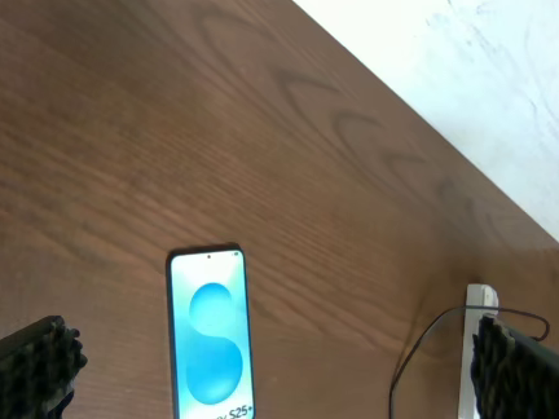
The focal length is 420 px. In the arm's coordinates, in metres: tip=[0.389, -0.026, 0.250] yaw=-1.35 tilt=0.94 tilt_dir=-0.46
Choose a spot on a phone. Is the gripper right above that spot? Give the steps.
Phone: pixel (212, 371)
Going straight down, the gripper lands at: (32, 305)
Gap right in the image ≈ 0.141 m
Gap up in the image ≈ -0.055 m
Image right, in the arm's axes = (cos(yaw), sin(yaw)) = (cos(-1.35), sin(-1.35)) = (0.219, -0.976)
Image up, in the arm's axes = (-sin(yaw), cos(yaw)) = (0.976, 0.219)
Move = gap right × image right + gap up × image up = 0.141 × (0.219, -0.976) + (-0.055) × (0.976, 0.219) = (-0.023, -0.150) m
Target = tip + move = (0.389, -0.026) + (-0.023, -0.150) = (0.366, -0.176) m
Length of the move = √((-0.023)² + (-0.150)²) = 0.152 m
Lined up (within 0.02 m)? 0.152 ≥ 0.02, so no
